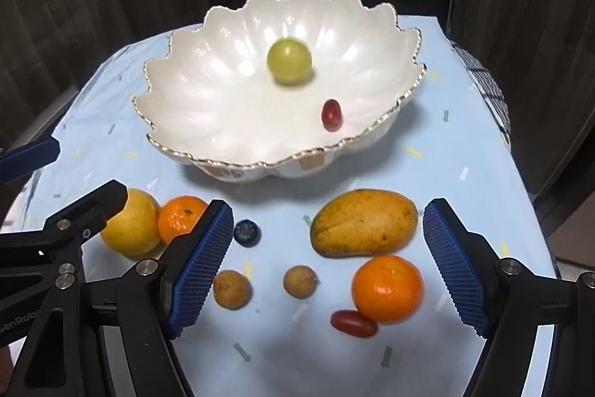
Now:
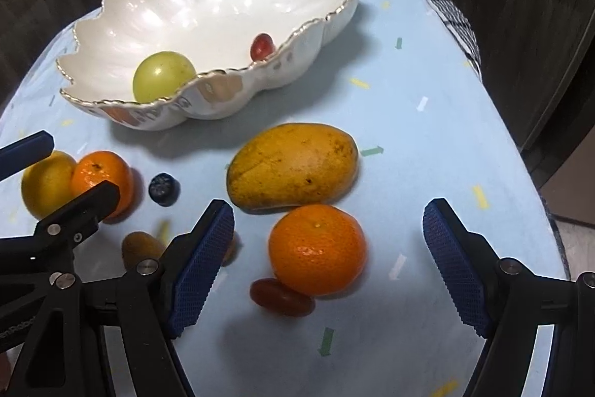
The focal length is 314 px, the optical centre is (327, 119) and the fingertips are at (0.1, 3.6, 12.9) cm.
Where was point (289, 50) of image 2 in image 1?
[372, 133]
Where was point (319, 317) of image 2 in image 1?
[382, 338]
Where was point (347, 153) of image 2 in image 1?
[412, 217]
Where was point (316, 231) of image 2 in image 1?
[390, 276]
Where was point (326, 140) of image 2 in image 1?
[397, 207]
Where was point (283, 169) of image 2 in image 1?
[364, 227]
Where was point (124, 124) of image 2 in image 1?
[213, 175]
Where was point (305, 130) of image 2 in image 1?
[380, 197]
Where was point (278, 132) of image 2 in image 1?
[358, 197]
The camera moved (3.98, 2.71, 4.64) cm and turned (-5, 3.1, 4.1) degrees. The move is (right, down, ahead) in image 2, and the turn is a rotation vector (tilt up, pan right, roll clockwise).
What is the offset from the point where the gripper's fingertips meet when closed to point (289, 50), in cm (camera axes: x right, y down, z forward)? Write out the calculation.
Same point in image 1: (372, 133)
Lens distortion: small
Without the rotation = (372, 133) rotated by (5, -3.1, -4.1) degrees = (355, 103)
Parallax in x = 355 - 289 = 66 px
Pixels from centre = 355 - 327 = 28 px
Depth = (focal length * move right - pixels from centre * move ahead) / parallax = (314 * 3.98 - 28 * 4.64) / 66 = (1249.72 - 129.92) / 66 = 1119.8 / 66 = 17.0 cm
Right of the camera ~ -2.1 cm
Down from the camera ~ -3.9 cm
Offset = (right, down, depth) - fingertips = (-2.1, -3.9, 17.0) - (0.1, 3.6, 12.9) = (-2.2, -7.5, 4.1) cm
Between the fingers? no
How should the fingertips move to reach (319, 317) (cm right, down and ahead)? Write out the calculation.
Same point in image 1: (382, 338)
Lens distortion: too large to triangulate
Depth by eye ~ 13.4 cm
Right of the camera ~ -0.4 cm
Down from the camera ~ 9.9 cm
Offset = (right, down, depth) - fingertips = (-0.4, 9.9, 13.4) - (0.1, 3.6, 12.9) = (-0.5, 6.3, 0.5) cm
Between the fingers? no
